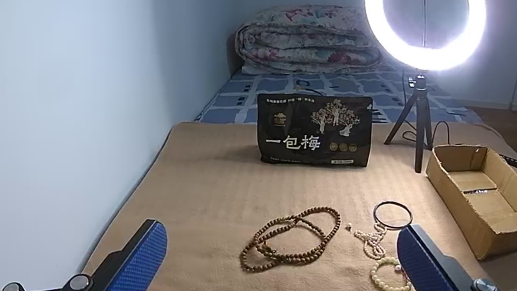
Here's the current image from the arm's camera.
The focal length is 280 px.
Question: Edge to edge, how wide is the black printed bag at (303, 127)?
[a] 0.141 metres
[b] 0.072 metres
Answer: [a] 0.141 metres

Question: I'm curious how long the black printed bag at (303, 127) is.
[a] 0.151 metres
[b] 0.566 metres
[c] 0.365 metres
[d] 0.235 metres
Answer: [d] 0.235 metres

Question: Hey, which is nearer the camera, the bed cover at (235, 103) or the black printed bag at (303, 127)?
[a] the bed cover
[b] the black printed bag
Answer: [b] the black printed bag

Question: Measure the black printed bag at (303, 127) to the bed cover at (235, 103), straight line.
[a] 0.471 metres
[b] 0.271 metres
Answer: [a] 0.471 metres

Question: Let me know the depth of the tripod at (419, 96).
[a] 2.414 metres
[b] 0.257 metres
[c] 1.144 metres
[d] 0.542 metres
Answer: [d] 0.542 metres

